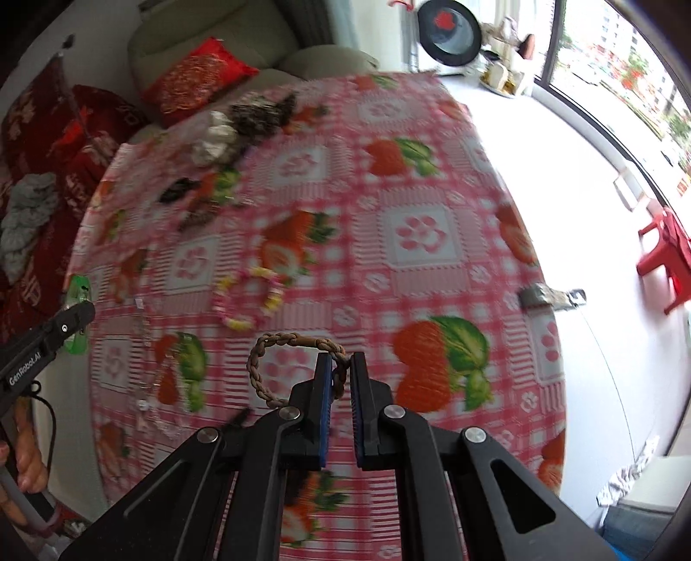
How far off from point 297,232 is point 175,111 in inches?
36.03

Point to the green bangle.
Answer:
[77,294]

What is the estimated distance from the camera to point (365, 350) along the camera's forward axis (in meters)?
0.21

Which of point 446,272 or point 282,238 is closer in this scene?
point 446,272

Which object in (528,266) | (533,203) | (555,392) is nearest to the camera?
(555,392)

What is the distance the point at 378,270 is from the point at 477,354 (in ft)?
0.38

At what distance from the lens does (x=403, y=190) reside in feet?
0.88

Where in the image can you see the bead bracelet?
(250, 297)

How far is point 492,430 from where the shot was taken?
0.17 meters

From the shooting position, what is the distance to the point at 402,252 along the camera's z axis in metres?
0.24

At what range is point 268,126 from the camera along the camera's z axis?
1.069ft

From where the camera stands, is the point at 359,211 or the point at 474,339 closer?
the point at 474,339

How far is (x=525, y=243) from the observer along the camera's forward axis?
227mm

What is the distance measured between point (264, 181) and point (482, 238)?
10.34 inches

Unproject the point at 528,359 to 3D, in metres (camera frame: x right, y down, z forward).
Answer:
(0.168, 0.057, 0.187)

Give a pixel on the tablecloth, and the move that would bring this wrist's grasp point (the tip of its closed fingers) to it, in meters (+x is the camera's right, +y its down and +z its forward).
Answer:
(432, 172), offset (0.108, -0.179, 0.144)

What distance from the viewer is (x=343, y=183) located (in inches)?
11.18

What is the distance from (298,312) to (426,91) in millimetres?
437

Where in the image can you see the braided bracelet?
(276,350)

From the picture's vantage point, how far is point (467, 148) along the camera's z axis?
283 millimetres

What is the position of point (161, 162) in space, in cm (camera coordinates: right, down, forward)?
(-35.5, -26.6, 39.7)
